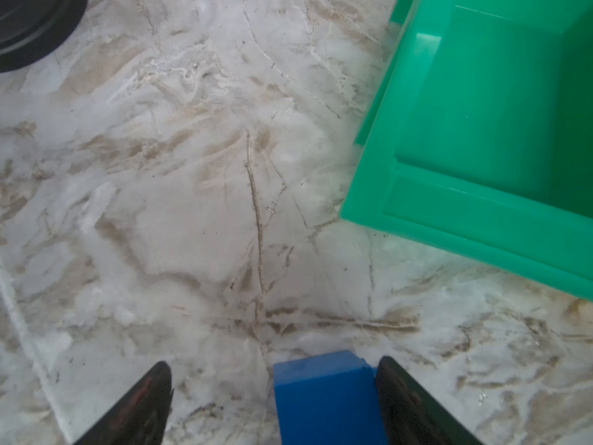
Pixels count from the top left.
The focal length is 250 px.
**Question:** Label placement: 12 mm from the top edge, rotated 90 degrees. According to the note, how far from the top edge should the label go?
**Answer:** The label should go 12 mm from the top edge.

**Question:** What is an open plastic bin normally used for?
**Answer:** Holding or storing things

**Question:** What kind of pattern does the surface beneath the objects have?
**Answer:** It has a marble-like pattern with brownish veins on a pale background.

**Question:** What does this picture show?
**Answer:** A blue block sits near dark gripper fingers on a marbled surface, with a green plastic container to one side and a round black object in a corner.

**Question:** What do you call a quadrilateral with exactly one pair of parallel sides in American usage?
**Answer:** A trapezoid

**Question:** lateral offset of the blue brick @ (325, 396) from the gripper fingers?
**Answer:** 0.7 inches right

